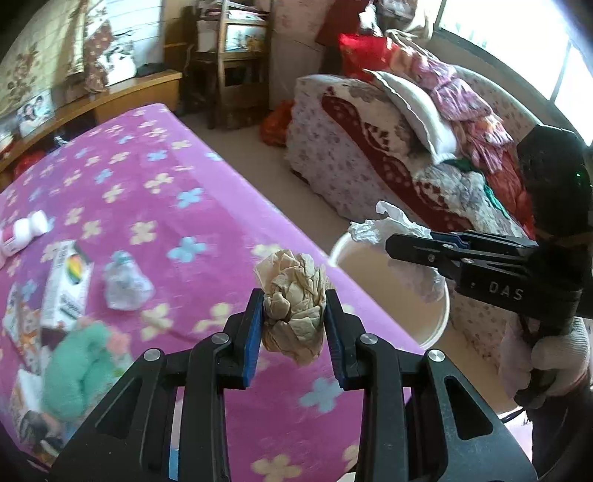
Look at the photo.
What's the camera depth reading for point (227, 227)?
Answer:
278 mm.
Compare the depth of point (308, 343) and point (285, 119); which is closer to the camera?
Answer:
Point (308, 343) is closer to the camera.
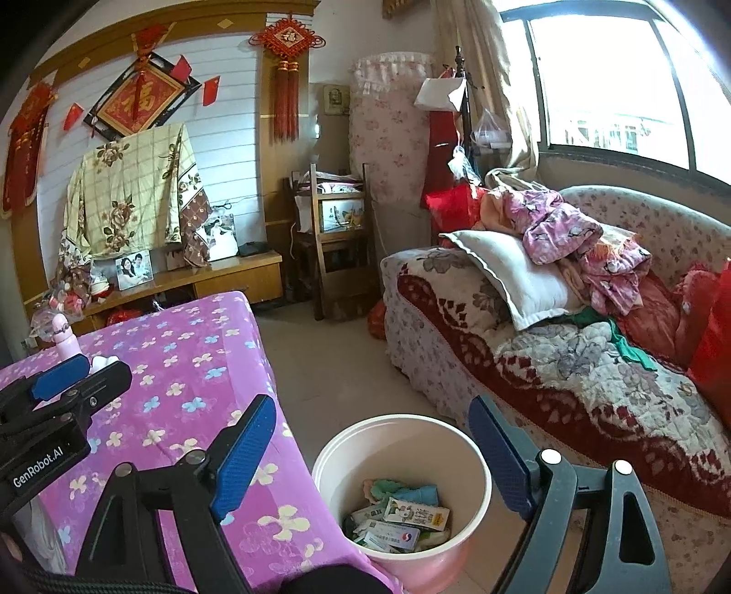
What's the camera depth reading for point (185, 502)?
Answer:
52 mm.
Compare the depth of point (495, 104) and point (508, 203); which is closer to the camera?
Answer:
Point (508, 203) is closer to the camera.
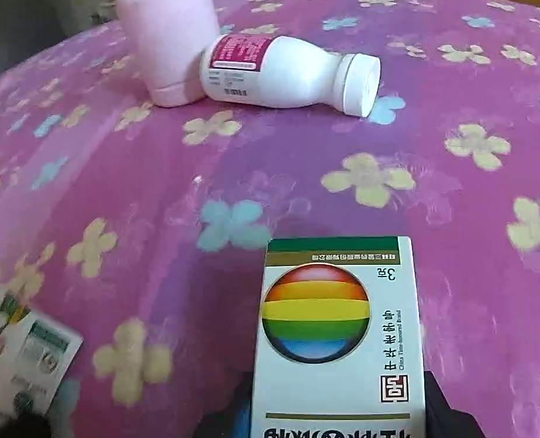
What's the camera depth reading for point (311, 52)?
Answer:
201 mm.
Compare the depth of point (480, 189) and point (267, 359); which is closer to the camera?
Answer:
Point (267, 359) is closer to the camera.
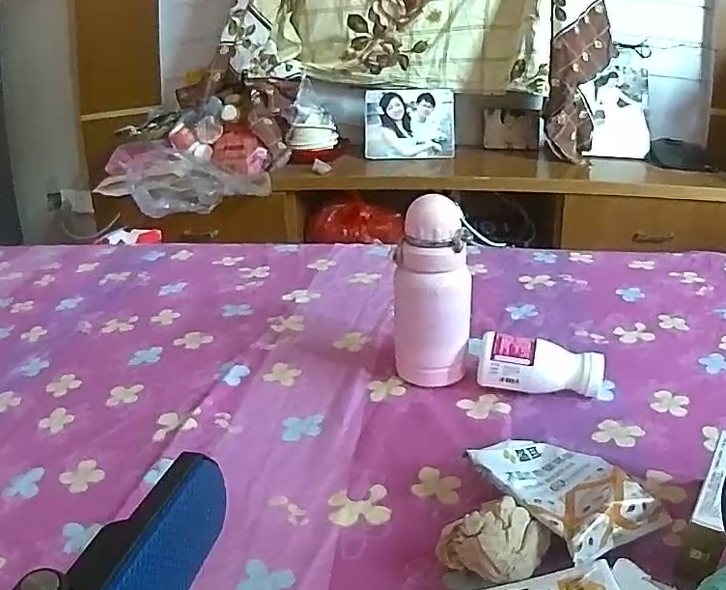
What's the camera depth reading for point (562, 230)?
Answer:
1477 mm.
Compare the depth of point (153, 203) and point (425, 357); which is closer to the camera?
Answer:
Point (425, 357) is closer to the camera.
